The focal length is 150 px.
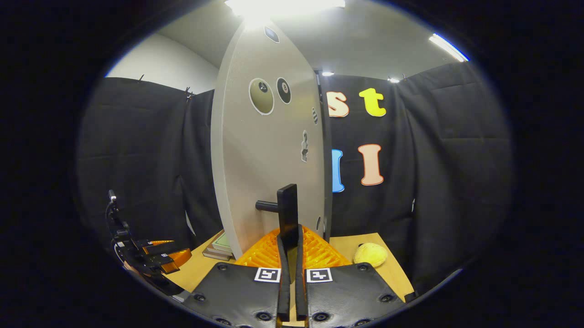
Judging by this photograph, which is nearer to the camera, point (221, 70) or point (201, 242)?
point (221, 70)

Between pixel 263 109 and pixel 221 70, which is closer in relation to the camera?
pixel 221 70

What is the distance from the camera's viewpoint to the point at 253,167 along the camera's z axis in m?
0.132

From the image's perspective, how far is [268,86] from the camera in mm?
151

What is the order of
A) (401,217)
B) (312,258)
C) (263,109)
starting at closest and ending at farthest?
(312,258) → (263,109) → (401,217)

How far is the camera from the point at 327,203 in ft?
1.389

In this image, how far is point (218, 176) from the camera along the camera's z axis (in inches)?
3.98

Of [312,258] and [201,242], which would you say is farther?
[201,242]

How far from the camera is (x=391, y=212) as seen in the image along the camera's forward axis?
853 millimetres

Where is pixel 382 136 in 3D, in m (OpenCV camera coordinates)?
(0.637, -0.253, 0.880)

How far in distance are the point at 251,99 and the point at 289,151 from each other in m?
0.101

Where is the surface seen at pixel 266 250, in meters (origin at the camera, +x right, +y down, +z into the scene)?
(-0.020, 0.072, 0.094)

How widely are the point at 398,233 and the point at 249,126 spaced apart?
1263mm

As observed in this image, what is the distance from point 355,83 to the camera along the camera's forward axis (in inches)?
35.86

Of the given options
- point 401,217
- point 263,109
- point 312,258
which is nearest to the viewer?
point 312,258

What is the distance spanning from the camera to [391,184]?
0.861 meters

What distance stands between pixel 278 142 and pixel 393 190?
103.0 cm

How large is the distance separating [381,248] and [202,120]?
144.4 cm

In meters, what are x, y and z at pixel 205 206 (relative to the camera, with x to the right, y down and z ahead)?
(-0.636, 0.319, 0.895)

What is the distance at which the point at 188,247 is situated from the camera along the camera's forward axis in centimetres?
83.7

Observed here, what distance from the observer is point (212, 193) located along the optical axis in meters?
0.900

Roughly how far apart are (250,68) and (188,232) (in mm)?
1331

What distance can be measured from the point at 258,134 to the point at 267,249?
0.389 feet
